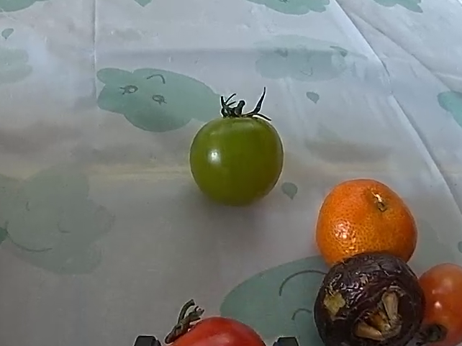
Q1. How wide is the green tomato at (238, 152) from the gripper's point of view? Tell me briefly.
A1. Probably around 3.5 cm.

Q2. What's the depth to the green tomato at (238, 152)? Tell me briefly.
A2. Approximately 15.8 cm.

